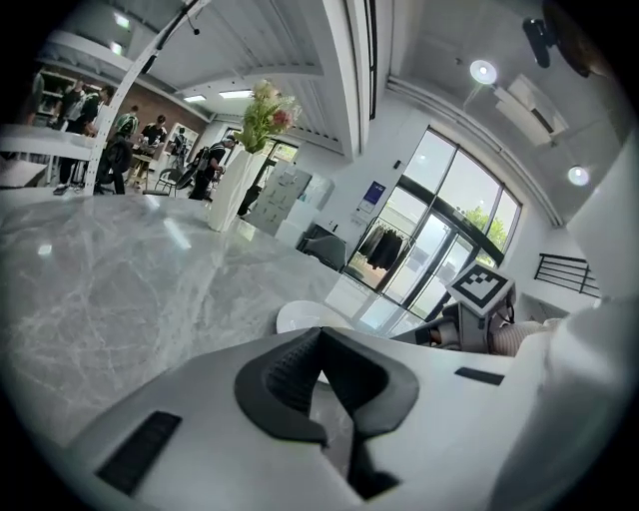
From the viewpoint of this photo, pixel (290, 256) is 0.5m away.
Subtracting the depth of the plate @ (301, 314) from that of pixel (307, 174) gives 2.6m.
The camera's distance to pixel (382, 188) is greater than its distance to pixel (210, 305) by 2.8m.
From where the picture was taken, pixel (289, 215) is about 3.0m away.
The z-distance from the camera to pixel (354, 194) is 3.0m.
Pixel (372, 236) has a depth from the camera of 2.9m.
Straight-line distance, pixel (354, 194) to the plate @ (301, 314): 3.2m.
